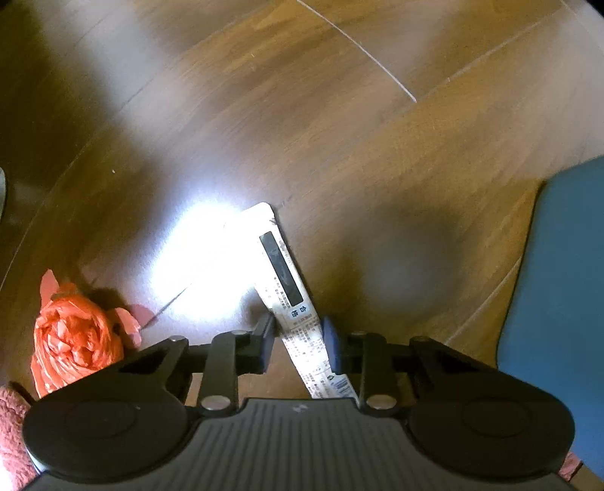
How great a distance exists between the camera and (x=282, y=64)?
0.477 feet

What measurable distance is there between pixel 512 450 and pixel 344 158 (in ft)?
0.494

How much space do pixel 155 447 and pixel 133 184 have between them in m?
0.153

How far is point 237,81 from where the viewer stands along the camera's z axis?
14.5cm

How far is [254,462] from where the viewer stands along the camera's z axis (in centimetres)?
4.1

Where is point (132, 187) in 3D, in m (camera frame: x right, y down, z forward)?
(-0.108, -0.040, 0.145)

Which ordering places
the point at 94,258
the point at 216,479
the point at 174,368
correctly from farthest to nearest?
the point at 94,258 > the point at 174,368 > the point at 216,479

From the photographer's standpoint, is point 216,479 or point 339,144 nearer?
point 216,479

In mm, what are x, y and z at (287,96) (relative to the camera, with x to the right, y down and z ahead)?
(-13, -91, 147)

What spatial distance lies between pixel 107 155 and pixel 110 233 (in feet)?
0.172

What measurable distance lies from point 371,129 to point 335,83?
3.7cm

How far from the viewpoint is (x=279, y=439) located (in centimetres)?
4.9

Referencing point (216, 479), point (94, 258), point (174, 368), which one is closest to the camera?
point (216, 479)

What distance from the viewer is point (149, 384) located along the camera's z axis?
6.0cm

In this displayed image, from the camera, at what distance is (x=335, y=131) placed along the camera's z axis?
0.150 metres

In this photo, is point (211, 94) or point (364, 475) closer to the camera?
point (364, 475)

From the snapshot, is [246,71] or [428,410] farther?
[246,71]

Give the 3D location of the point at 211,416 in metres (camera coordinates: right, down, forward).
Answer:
(-0.023, 0.038, 0.055)

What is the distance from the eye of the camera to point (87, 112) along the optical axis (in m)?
0.136

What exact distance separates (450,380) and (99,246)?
19.5cm

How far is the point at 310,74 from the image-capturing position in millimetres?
147

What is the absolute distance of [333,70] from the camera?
0.484 ft

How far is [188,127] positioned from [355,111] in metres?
0.099
